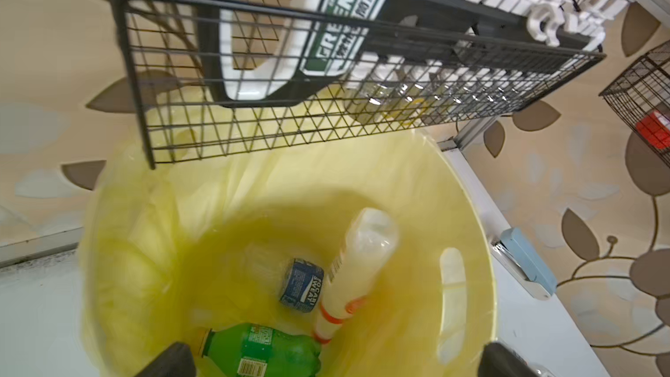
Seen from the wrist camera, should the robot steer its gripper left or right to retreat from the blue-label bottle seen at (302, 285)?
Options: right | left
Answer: right
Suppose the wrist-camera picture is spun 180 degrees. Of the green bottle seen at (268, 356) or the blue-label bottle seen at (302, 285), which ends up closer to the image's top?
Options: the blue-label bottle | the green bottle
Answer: the green bottle
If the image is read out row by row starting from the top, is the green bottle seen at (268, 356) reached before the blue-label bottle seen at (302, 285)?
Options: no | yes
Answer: no
